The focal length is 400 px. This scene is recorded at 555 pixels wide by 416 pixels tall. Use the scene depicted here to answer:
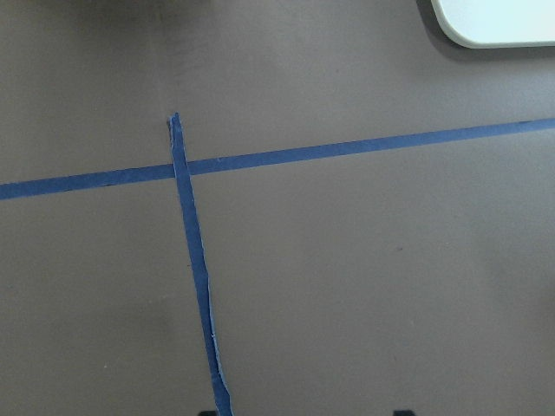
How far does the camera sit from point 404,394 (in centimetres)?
27.4

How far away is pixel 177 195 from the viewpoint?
266mm

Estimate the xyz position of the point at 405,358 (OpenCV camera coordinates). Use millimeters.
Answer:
(89, 103, 281)

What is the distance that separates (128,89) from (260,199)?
0.117 m

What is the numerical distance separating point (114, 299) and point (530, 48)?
425mm

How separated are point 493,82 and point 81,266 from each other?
36.6cm

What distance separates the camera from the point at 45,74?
26.3cm

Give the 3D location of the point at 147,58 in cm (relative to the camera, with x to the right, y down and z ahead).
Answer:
(-9.1, -10.7, 28.4)

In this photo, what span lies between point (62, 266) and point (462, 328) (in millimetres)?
276

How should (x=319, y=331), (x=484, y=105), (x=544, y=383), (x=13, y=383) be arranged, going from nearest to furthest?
(x=13, y=383) → (x=319, y=331) → (x=544, y=383) → (x=484, y=105)

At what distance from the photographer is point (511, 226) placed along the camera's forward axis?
0.330 meters

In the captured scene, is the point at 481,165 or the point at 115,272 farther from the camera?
the point at 481,165

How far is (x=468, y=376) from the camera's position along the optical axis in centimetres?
28.9

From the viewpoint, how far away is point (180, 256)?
0.846 feet

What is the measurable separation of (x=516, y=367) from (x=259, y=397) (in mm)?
196

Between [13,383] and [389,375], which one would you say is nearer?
[13,383]

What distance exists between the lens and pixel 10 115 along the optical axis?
25.2 centimetres

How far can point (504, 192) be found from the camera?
0.336 metres

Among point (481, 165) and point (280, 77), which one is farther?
point (481, 165)

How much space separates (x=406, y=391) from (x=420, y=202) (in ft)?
0.450

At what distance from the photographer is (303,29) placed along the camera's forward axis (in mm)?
323

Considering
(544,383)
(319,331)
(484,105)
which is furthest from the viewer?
(484,105)

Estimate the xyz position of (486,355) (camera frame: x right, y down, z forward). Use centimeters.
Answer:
(15.4, 10.7, 29.7)
